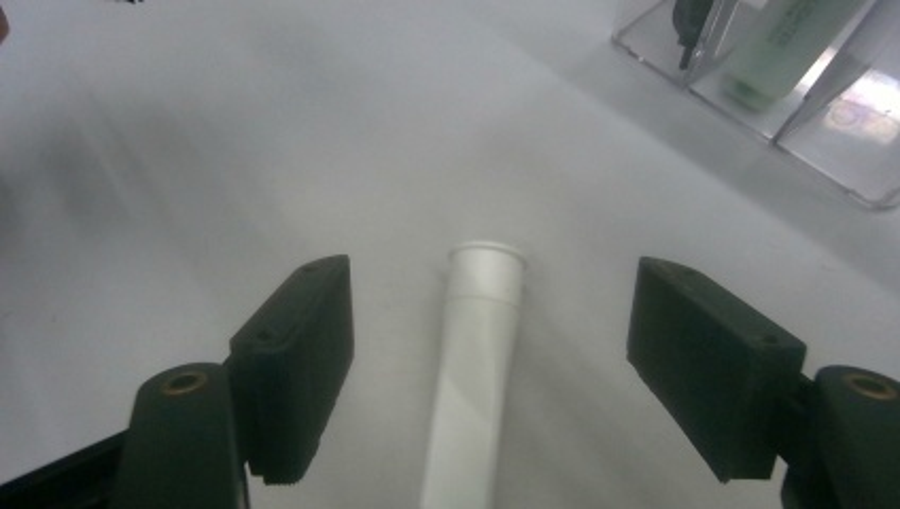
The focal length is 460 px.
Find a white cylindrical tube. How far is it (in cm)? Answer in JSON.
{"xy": [489, 264], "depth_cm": 14.3}
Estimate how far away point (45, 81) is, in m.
0.250
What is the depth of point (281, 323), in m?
0.071
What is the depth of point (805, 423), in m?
0.061
